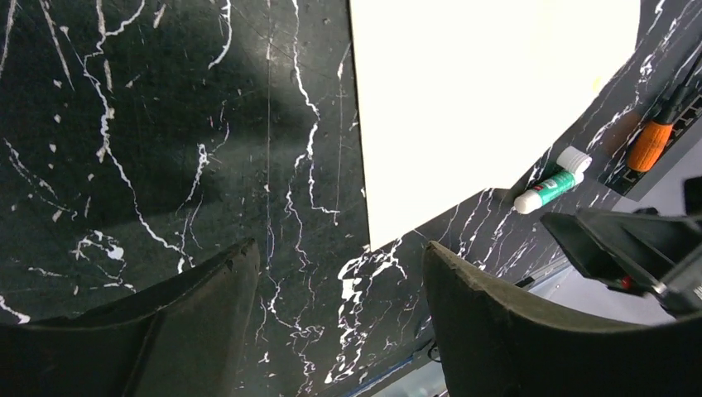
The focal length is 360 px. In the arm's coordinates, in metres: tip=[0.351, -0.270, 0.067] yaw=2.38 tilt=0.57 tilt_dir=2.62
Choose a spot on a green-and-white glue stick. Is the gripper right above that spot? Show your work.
Green-and-white glue stick: at (554, 186)
Spot straight below the gripper: (290, 184)
Offset right in the image ≈ 0.254 m
Offset up in the image ≈ -0.101 m
Image right, in the arm's axes = (cos(yaw), sin(yaw)) = (cos(2.38), sin(2.38)) = (-0.724, 0.690)
Image up, in the arm's axes = (-sin(yaw), cos(yaw)) = (-0.690, -0.724)
Move = offset right * image right + offset up * image up = 0.254 * (-0.724, 0.690) + (-0.101) * (-0.690, -0.724) = (-0.114, 0.248) m
Target = tip + move = (0.351, -0.270) + (-0.114, 0.248) = (0.237, -0.022) m
Distance to move = sqrt((-0.114)^2 + 0.248^2) = 0.273 m
Lined up (within 0.02 m)? 0.273 >= 0.02, so no
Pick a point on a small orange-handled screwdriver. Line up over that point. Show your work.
Small orange-handled screwdriver: at (654, 136)
Spot straight below the gripper: (290, 184)
Offset right in the image ≈ 0.431 m
Offset up in the image ≈ -0.102 m, ignoring height (the point only appears above the landing spot because of the viewpoint)
Image right, in the arm's axes = (cos(yaw), sin(yaw)) = (cos(2.38), sin(2.38)) = (-0.724, 0.690)
Image up, in the arm's axes = (-sin(yaw), cos(yaw)) = (-0.690, -0.724)
Move = offset right * image right + offset up * image up = 0.431 * (-0.724, 0.690) + (-0.102) * (-0.690, -0.724) = (-0.242, 0.371) m
Target = tip + move = (0.351, -0.270) + (-0.242, 0.371) = (0.109, 0.101) m
Distance to move = sqrt((-0.242)^2 + 0.371^2) = 0.443 m
Lined up before the move (within 0.02 m)? 0.443 >= 0.02, so no
